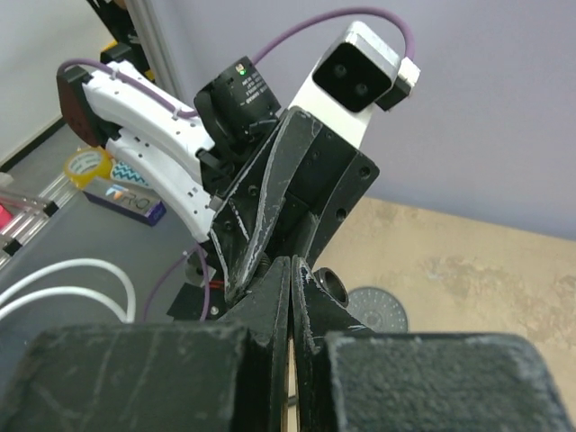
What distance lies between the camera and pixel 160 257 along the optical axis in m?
0.690

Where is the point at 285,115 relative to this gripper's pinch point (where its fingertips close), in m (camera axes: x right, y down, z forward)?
(-0.004, -0.084, 0.070)

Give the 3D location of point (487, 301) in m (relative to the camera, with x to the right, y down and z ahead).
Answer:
(0.327, 0.135, 0.598)

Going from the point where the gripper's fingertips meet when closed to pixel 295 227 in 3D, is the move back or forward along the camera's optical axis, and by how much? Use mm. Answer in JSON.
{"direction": "forward", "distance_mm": 89}

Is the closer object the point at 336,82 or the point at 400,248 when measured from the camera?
the point at 336,82

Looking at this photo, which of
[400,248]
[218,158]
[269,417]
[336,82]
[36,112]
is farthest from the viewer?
[36,112]

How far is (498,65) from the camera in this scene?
20.21 inches

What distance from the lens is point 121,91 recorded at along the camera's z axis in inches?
15.70

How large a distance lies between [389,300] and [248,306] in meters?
0.526

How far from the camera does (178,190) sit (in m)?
0.508

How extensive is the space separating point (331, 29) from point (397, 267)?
421mm

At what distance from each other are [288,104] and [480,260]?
468mm

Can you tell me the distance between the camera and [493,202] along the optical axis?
697 mm

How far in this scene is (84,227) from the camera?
755 millimetres

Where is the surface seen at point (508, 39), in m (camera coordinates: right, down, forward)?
(0.295, -0.253, 0.484)

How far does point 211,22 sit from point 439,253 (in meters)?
0.591

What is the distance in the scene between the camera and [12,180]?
6.718 ft

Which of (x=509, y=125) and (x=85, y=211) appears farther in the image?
(x=85, y=211)

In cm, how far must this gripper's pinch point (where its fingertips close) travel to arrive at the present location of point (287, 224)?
9.8

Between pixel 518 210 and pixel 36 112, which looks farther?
pixel 36 112

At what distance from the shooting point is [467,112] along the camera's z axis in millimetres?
582

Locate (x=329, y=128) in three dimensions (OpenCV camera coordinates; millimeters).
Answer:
(23, -61, 232)

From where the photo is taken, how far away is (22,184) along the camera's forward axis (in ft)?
6.680

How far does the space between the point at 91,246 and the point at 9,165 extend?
1956 millimetres

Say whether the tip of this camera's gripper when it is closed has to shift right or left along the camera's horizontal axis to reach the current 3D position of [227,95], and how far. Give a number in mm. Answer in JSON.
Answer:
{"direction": "left", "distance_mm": 54}

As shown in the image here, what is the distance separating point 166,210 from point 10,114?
2.019 metres

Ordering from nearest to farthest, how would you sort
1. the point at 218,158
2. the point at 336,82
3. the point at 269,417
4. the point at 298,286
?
the point at 269,417
the point at 298,286
the point at 336,82
the point at 218,158
